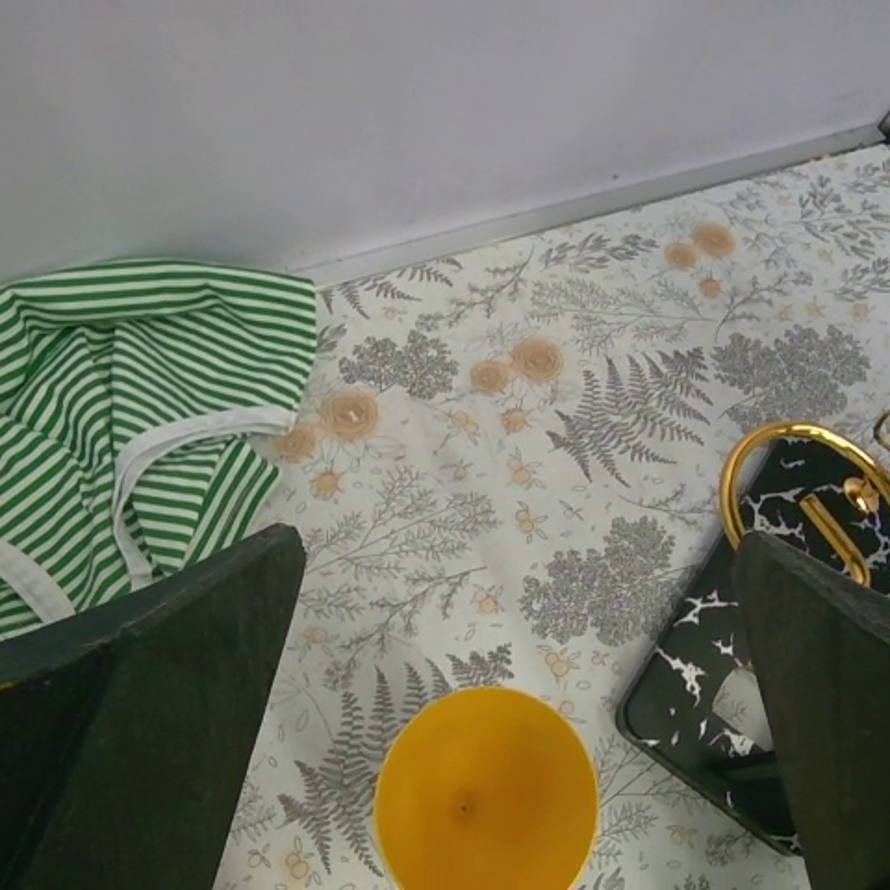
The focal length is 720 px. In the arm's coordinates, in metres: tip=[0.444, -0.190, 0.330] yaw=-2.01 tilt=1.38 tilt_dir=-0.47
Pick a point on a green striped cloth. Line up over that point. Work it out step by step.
Green striped cloth: pixel (99, 427)
Where the gripper would land: (418, 741)
Gap right in the picture ≈ -0.210 m
Gap up in the picture ≈ 0.172 m
Picture right, in the arm's axes = (cos(yaw), sin(yaw)) = (cos(-2.01), sin(-2.01)) = (-0.425, -0.905)
Picture up, in the arm's axes = (-sin(yaw), cos(yaw)) = (0.905, -0.425)
Move = gap right × picture right + gap up × picture up = -0.210 × (-0.425, -0.905) + 0.172 × (0.905, -0.425) = (0.245, 0.117) m
Goal = tip + move = (0.444, -0.190) + (0.245, 0.117) = (0.689, -0.073) m
Distance to move = √(0.245² + 0.117²) = 0.272 m
Already lined up (within 0.02 m)? 0.272 ≥ 0.02, so no
